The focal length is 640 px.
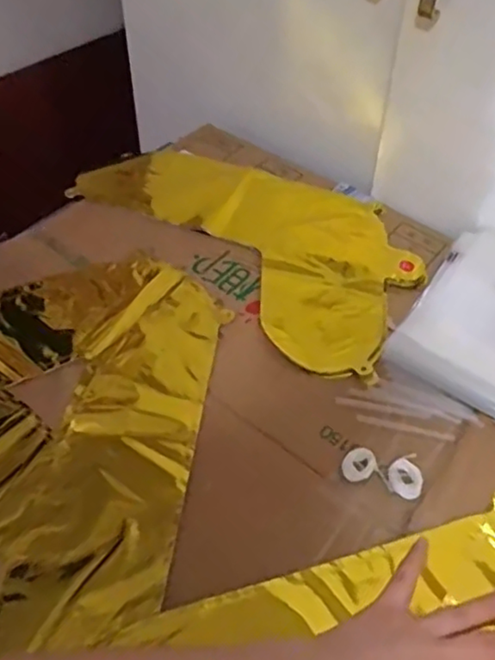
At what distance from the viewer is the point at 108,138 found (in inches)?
41.30

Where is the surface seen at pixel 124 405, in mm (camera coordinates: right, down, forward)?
(-102, 61, 548)

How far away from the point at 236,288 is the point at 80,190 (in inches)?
9.94

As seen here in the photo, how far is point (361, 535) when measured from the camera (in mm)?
482

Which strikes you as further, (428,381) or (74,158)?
(74,158)

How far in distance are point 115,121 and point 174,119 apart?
9.8 cm

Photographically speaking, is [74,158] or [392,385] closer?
[392,385]

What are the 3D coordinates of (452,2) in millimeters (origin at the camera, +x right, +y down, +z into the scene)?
(193, -308, 564)

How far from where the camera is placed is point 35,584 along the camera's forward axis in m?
0.467

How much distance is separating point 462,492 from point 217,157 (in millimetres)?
504

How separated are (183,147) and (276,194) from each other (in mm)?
161

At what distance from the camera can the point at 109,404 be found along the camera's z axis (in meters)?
0.549

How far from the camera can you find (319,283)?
63.4 cm

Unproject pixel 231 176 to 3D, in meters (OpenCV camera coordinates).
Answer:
(-0.019, -0.183, 0.747)

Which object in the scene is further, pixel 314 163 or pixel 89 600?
pixel 314 163

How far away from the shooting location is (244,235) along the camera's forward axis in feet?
2.238

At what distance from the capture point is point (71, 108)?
101.1 cm

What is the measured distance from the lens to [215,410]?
548 mm

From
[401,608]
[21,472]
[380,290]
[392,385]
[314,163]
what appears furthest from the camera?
[314,163]

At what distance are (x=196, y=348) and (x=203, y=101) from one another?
0.567 metres

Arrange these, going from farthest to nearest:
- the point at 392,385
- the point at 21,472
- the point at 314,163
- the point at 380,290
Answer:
the point at 314,163 → the point at 380,290 → the point at 392,385 → the point at 21,472

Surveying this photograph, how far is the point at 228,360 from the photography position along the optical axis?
1.910 feet

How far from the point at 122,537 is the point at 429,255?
1.329ft
